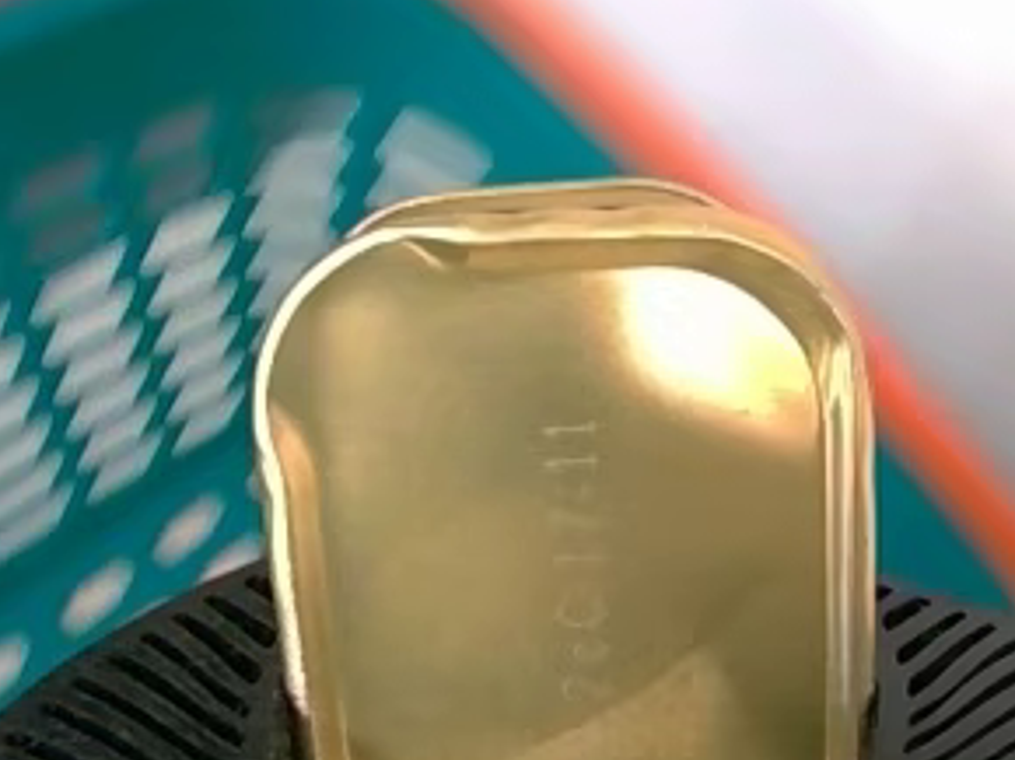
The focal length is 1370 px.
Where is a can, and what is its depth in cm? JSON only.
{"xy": [565, 415], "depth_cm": 10.5}
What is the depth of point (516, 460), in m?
0.106
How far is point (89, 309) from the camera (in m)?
0.343
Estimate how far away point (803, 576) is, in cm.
11.0
